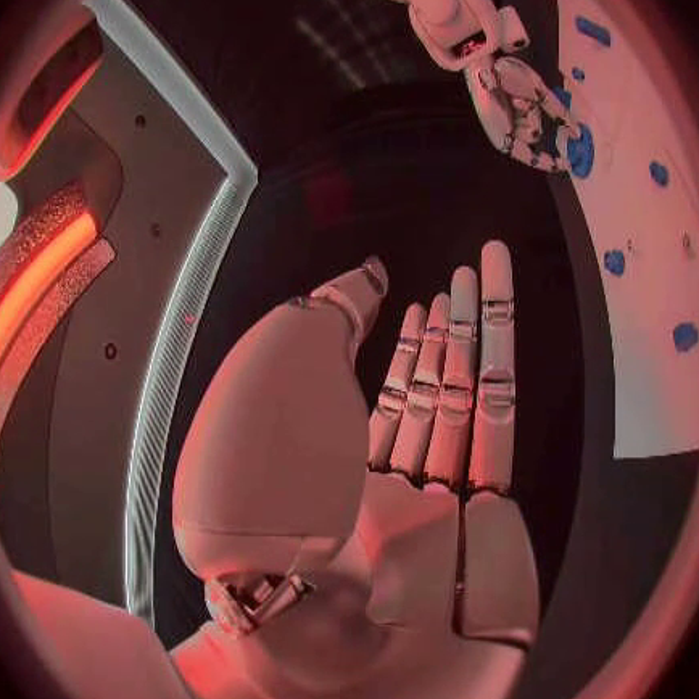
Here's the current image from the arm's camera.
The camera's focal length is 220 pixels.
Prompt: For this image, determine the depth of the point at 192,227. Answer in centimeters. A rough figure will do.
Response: 120 cm

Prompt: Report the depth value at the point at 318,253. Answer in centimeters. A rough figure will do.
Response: 86 cm

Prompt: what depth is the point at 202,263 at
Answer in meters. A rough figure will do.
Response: 1.23 m

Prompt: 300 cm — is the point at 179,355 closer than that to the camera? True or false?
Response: true

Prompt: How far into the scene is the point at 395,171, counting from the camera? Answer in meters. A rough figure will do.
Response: 0.79 m

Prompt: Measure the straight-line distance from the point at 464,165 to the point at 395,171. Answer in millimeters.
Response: 285 mm

